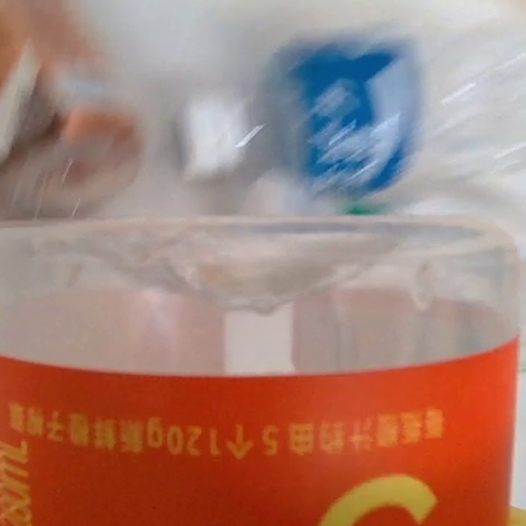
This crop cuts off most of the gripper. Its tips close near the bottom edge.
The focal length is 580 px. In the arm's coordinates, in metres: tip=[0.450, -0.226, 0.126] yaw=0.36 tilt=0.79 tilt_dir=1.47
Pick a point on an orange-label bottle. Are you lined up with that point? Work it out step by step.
Orange-label bottle: at (242, 394)
Spot straight below the gripper: (98, 482)
Offset right in the image ~ -0.021 m, ignoring height (the point only appears right of the landing spot because of the viewpoint)
Offset up in the image ~ 0.015 m
Image right, in the arm's axes = (cos(yaw), sin(yaw)) = (cos(0.36), sin(0.36)) = (0.936, 0.352)
Image up, in the arm's axes = (-sin(yaw), cos(yaw)) = (-0.352, 0.936)
Move = offset right * image right + offset up * image up = -0.021 * (0.936, 0.352) + 0.015 * (-0.352, 0.936) = (-0.025, 0.007) m
New position = tip + move = (0.450, -0.226) + (-0.025, 0.007) = (0.425, -0.219) m
Distance to move = sqrt((-0.025)**2 + 0.007**2) = 0.026 m
Lined up (within 0.02 m)? 0.026 >= 0.02, so no
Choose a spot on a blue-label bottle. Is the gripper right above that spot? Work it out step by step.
Blue-label bottle: at (344, 113)
Spot straight below the gripper: (98, 482)
Offset right in the image ~ 0.073 m
Offset up in the image ~ 0.131 m
Image right, in the arm's axes = (cos(yaw), sin(yaw)) = (cos(0.36), sin(0.36)) = (0.936, 0.352)
Image up, in the arm's axes = (-sin(yaw), cos(yaw)) = (-0.352, 0.936)
Move = offset right * image right + offset up * image up = 0.073 * (0.936, 0.352) + 0.131 * (-0.352, 0.936) = (0.022, 0.148) m
New position = tip + move = (0.450, -0.226) + (0.022, 0.148) = (0.472, -0.078) m
Distance to move = sqrt(0.022**2 + 0.148**2) = 0.150 m
Lined up (within 0.02 m)? 0.150 >= 0.02, so no
